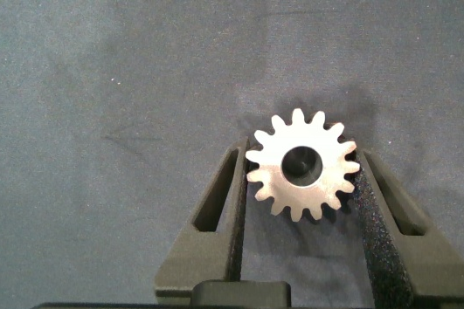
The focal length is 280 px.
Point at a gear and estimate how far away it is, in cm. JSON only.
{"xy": [293, 178], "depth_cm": 12.0}
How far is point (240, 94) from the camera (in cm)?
12.6
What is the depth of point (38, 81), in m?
0.128
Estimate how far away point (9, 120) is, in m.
0.131
